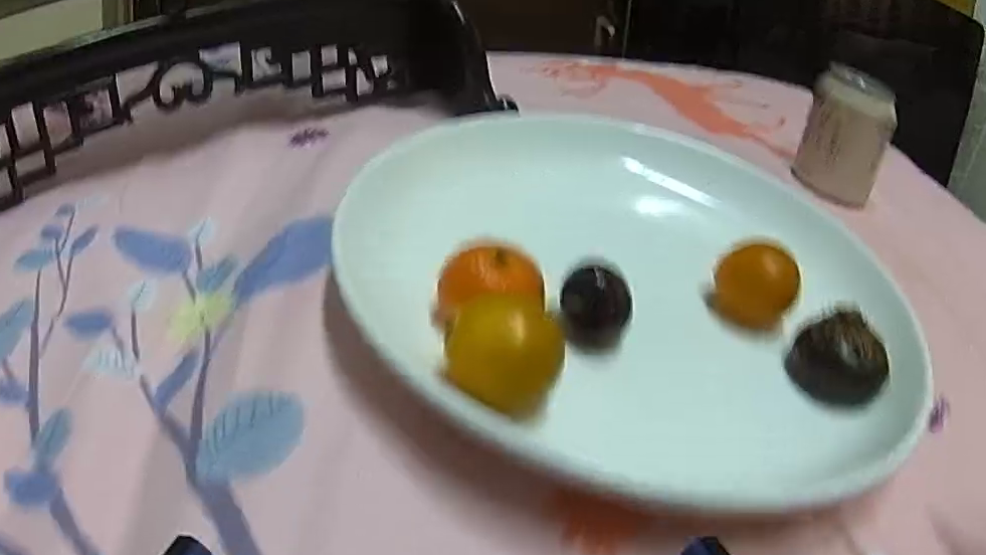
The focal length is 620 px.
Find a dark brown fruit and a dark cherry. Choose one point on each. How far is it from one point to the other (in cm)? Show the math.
Dark brown fruit: pixel (836, 360), depth ≈ 20.6 cm
Dark cherry: pixel (596, 306), depth ≈ 21.7 cm
Gap across the image ≈ 10.0 cm
Depth gap = 21.7 - 20.6 = 1.1 cm
Distance = √(gap across the image² + depth gap²) = √(10.0² + 1.1²) = 10.1 cm
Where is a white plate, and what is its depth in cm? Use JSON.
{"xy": [692, 414], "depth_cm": 21.0}
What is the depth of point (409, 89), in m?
0.40
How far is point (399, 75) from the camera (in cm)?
39.6
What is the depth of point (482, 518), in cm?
18.0
